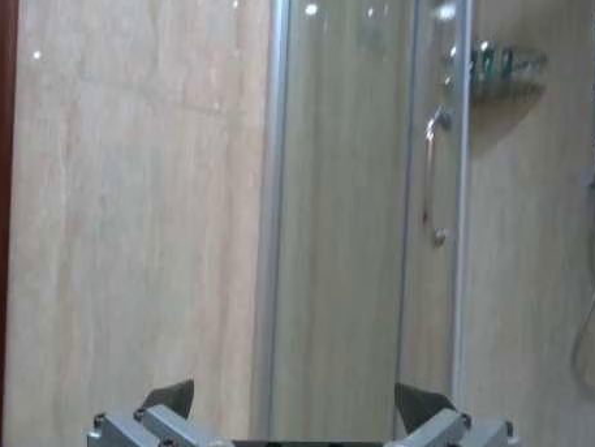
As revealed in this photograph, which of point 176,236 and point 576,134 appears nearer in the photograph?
point 176,236

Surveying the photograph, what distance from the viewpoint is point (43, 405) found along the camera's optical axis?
2.320 feet

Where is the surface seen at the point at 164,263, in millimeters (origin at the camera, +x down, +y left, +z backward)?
(61, 269, -839)

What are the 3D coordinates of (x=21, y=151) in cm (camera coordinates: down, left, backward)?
(-9.1, 46.8, -69.4)

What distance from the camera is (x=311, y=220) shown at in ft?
2.95

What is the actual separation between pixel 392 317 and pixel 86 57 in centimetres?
63.8

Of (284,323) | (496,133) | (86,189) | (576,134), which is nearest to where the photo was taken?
(86,189)

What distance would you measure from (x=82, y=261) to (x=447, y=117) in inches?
25.58

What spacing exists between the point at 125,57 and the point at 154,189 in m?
0.19

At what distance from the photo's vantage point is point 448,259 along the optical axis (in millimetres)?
657

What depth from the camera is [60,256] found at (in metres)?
0.73

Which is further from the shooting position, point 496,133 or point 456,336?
point 496,133

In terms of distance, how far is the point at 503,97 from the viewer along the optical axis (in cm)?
142.6

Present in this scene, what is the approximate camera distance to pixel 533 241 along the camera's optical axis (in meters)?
1.32

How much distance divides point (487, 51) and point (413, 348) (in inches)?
39.16

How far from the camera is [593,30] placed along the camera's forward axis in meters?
1.24

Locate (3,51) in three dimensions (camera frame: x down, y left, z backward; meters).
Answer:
(-0.208, 0.476, -0.666)

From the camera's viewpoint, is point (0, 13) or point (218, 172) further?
point (218, 172)

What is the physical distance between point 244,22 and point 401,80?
0.40 metres

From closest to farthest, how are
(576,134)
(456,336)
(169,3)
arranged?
(456,336) → (169,3) → (576,134)

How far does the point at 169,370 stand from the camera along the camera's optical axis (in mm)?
842

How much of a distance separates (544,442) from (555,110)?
729 mm

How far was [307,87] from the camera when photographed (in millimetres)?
957
